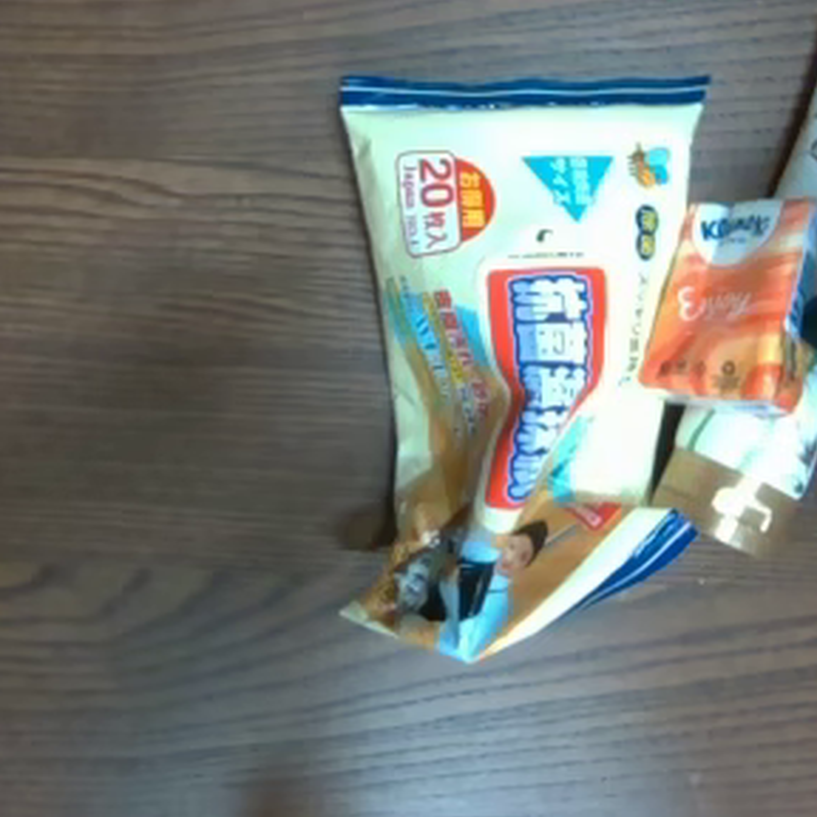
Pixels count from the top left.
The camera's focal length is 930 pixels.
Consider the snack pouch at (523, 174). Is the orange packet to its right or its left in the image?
Right.

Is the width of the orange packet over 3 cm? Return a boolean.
True

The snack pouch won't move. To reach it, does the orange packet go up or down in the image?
Up.

